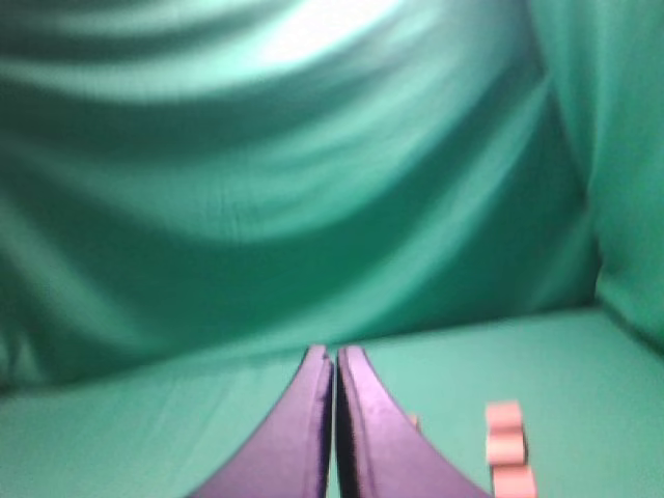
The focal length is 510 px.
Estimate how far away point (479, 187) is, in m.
0.708
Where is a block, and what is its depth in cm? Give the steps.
Pixel: (513, 481)
Edges: (493, 481), (534, 481)
Size in the image = 534 - 493 = 41 px
Actual size ≈ 3.1 cm
Distance from the camera = focal length × actual size / size in the image = 510 × 3.1 / 41 = 38.6 cm
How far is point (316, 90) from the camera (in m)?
0.709
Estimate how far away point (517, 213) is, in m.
0.708
